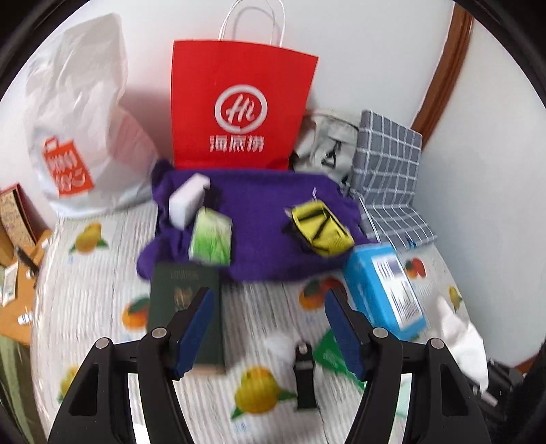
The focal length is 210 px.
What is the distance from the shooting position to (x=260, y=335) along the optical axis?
0.245 meters

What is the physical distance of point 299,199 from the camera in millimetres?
414

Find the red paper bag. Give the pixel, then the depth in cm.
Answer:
(238, 102), 27.7 cm

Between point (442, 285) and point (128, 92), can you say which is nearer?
point (128, 92)

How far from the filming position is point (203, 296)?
102mm

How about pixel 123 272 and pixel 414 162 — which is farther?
pixel 414 162

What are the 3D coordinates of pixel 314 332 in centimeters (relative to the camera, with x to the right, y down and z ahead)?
(6.1, 13.0, 26.0)

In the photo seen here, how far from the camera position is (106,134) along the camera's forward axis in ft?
0.592

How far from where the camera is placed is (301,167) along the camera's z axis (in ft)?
1.490

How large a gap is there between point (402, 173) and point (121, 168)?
1.945ft

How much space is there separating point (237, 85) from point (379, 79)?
1.365ft

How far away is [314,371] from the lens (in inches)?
8.54

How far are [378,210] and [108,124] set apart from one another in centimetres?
53.9

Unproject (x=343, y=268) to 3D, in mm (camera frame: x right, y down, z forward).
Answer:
(120, 51, 325)

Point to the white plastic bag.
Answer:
(78, 113)

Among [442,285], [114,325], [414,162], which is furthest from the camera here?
[414,162]

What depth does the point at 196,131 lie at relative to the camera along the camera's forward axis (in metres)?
0.301

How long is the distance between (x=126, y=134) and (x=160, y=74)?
0.569 feet

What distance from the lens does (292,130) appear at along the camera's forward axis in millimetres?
345
